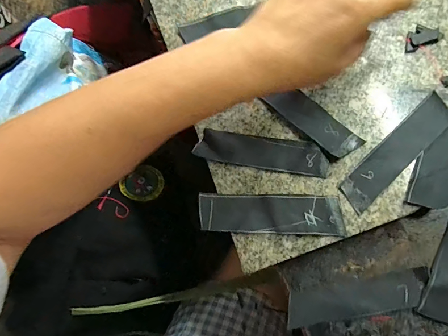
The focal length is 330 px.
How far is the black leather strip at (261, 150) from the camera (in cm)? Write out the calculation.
Endpoints: (196, 145), (329, 164)
True size: about 11.8 cm
Size in pixels = sqrt((329 - 196)^2 + (164 - 145)^2) = 134 px
Distance from the camera = focal length * true size / size in pixels = 330 * 11.8 / 134 = 29.1 cm
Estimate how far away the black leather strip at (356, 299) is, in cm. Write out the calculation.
Endpoints: (288, 308), (423, 287)
True size: about 11.4 cm
Size in pixels = sqrt((423 - 288)^2 + (308 - 287)^2) = 137 px
Distance from the camera = focal length * true size / size in pixels = 330 * 11.4 / 137 = 27.5 cm
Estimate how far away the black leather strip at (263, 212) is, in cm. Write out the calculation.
Endpoints: (199, 212), (342, 217)
True size: about 12.0 cm
Size in pixels = sqrt((342 - 199)^2 + (217 - 212)^2) = 143 px
Distance from the camera = focal length * true size / size in pixels = 330 * 12.0 / 143 = 27.7 cm
